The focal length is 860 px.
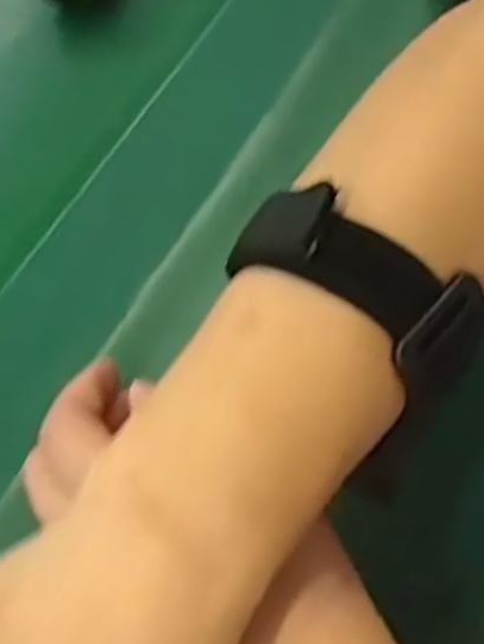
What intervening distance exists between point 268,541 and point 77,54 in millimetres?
316

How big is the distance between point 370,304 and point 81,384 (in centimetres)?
12.3

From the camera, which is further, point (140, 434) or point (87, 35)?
point (87, 35)

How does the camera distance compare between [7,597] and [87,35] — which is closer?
[7,597]

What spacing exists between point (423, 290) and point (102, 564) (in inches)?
4.05

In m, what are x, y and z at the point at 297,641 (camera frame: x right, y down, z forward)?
(0.016, 0.085, 0.240)

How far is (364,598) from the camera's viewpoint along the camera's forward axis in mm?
244

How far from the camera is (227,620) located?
212 mm

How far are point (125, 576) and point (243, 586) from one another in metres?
0.027

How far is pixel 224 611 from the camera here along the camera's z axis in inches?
8.31

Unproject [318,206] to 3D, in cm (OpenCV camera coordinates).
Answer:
(2.0, -3.0, 22.2)

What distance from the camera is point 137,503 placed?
209 mm

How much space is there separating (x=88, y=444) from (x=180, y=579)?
81 mm

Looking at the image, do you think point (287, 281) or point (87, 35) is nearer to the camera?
point (287, 281)

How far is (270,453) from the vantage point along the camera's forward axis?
21.0 cm

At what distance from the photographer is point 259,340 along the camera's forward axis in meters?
0.215

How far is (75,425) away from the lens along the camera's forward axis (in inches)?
11.18

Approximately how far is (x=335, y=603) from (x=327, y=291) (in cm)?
8.7

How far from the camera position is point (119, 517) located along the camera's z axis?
209 mm

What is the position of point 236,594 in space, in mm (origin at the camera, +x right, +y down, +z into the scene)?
(-1, 64, 211)

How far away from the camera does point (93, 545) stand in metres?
0.211
